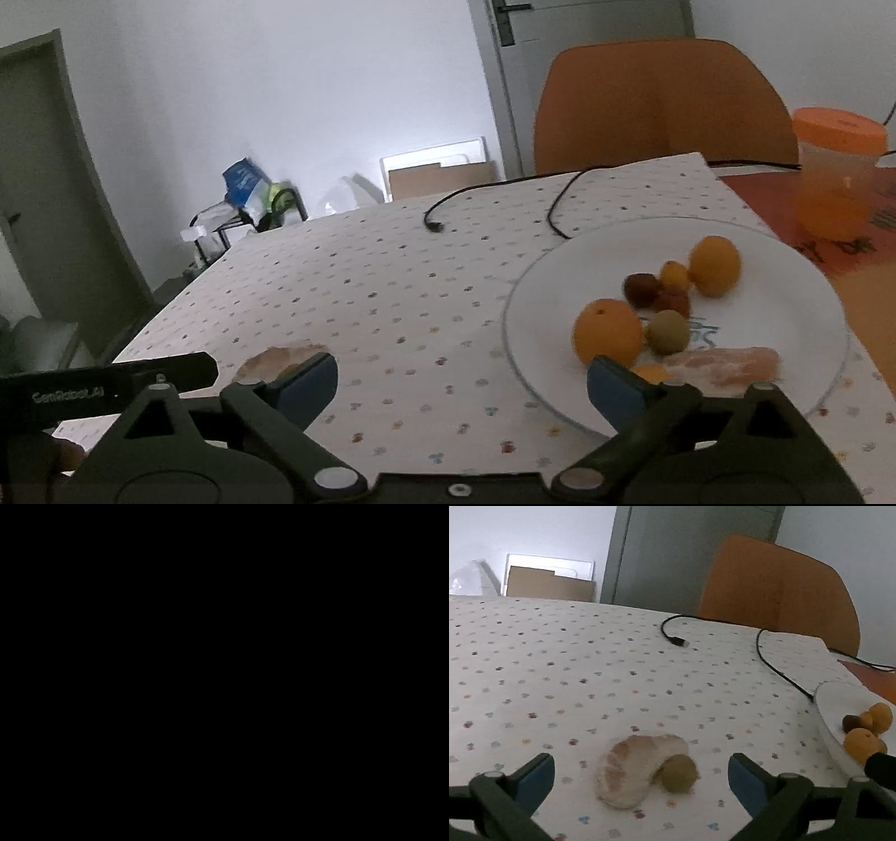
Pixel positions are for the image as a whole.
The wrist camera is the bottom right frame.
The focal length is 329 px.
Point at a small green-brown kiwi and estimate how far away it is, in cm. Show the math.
Position in the image: (679, 774)
Edges: (664, 787), (692, 760)
Apparent size = sqrt((692 - 664)**2 + (787 - 760)**2) = 39 px
Physical size ~ 2.8 cm
Depth = focal length * physical size / apparent size = 329 * 2.8 / 39 = 23.6 cm
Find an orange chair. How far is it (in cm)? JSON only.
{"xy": [778, 592], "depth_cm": 76.2}
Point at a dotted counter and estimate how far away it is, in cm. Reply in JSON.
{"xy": [513, 686], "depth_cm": 29.3}
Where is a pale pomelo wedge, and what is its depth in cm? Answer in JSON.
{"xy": [633, 774], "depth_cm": 22.0}
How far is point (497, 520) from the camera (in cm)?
139.4
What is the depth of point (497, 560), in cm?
150.1
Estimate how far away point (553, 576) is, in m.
1.533
